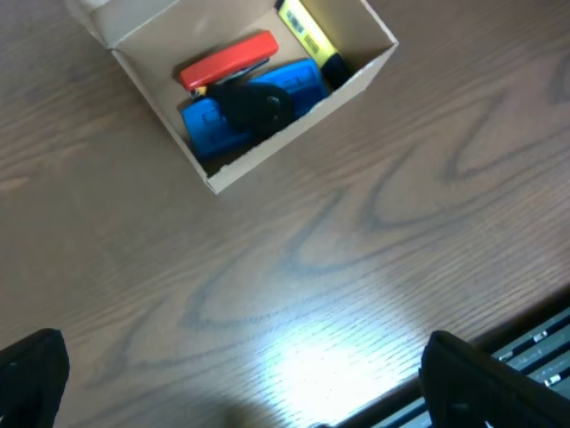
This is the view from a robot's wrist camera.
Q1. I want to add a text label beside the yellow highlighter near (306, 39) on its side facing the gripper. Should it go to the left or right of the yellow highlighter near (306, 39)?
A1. left

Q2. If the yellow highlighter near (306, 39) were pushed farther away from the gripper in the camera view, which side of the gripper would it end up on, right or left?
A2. right

